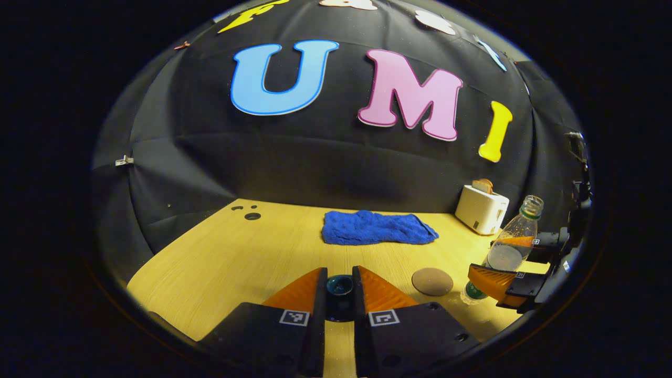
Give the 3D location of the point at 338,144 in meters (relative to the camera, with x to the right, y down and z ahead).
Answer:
(0.008, -0.160, 0.476)

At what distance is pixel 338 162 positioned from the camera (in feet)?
1.666

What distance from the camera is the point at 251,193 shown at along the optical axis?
576 mm

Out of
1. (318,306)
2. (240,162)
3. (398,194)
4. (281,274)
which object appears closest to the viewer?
(318,306)

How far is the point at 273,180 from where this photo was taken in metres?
0.546

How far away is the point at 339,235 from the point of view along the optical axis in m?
0.413

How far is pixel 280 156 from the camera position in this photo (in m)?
0.493

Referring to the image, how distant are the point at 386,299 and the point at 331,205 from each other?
1.718 feet

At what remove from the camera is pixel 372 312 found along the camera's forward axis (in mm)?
66

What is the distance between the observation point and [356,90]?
1.271 feet

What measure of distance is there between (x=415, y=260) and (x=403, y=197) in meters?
0.298

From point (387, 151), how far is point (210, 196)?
690 millimetres

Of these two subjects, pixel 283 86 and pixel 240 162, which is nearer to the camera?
pixel 283 86

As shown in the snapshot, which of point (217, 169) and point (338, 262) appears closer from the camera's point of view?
point (338, 262)

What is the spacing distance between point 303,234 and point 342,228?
0.352 ft

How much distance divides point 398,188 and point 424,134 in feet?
0.764

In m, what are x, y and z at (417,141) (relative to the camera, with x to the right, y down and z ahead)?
(0.259, -0.182, 0.465)

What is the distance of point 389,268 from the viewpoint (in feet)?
1.024

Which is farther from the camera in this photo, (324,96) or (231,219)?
(231,219)

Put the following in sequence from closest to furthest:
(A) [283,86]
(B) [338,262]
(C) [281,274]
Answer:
(C) [281,274] → (B) [338,262] → (A) [283,86]

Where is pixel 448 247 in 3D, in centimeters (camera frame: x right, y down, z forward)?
(32.5, 18.4, 37.7)

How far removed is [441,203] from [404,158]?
11.91 inches

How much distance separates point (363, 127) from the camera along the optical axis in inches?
17.59
